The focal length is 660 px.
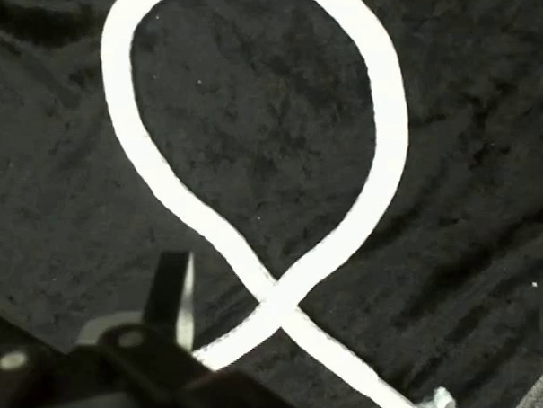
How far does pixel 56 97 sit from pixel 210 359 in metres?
0.155

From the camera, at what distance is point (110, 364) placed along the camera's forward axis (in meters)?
0.110

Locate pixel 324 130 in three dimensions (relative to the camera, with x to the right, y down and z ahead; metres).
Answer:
(0.025, -0.035, 0.310)

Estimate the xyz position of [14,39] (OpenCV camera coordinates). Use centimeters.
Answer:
(-12.8, -8.2, 32.2)

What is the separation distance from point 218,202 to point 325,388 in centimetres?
11.5

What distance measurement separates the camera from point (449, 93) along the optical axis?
29.5 cm

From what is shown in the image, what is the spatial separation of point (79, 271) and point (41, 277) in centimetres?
2.4

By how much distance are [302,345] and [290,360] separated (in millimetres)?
19

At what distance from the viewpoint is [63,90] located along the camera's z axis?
32.5cm

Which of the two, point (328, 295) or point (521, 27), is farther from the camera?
point (328, 295)

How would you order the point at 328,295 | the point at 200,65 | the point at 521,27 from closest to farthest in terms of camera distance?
the point at 521,27
the point at 200,65
the point at 328,295

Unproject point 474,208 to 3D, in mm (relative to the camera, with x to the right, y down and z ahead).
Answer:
(93, 2, 308)

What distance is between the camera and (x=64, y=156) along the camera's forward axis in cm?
33.7

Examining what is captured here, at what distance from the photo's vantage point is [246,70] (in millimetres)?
308

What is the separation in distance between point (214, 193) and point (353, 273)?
0.079 m

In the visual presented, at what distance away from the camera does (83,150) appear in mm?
334

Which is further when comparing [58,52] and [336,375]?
[336,375]

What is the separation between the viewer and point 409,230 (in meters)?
0.317

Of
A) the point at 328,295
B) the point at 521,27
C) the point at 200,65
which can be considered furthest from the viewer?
the point at 328,295

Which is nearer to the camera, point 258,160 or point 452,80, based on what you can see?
point 452,80

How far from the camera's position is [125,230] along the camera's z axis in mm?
343

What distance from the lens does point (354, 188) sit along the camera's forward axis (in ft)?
1.037

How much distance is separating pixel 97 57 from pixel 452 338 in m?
0.222
